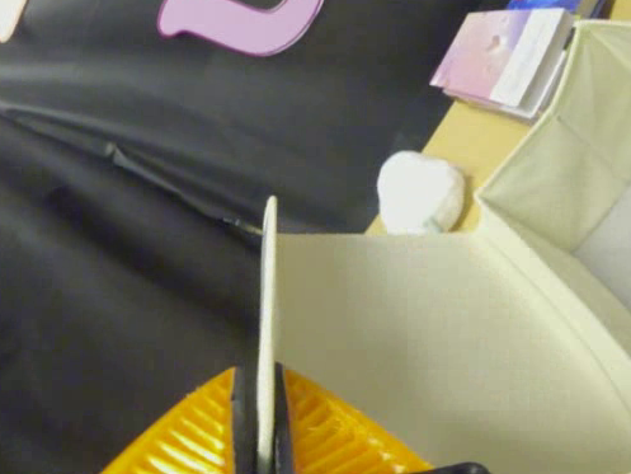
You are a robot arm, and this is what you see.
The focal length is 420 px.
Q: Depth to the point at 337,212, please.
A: 98.5 centimetres
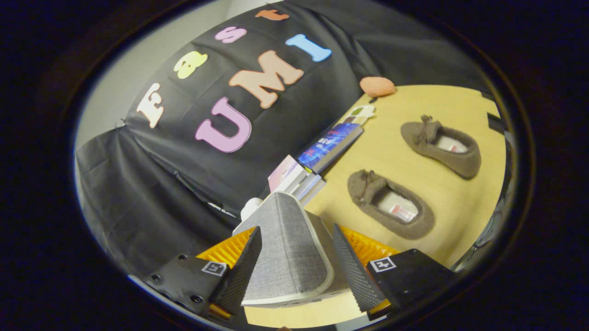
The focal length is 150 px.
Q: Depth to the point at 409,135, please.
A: 27.1 centimetres
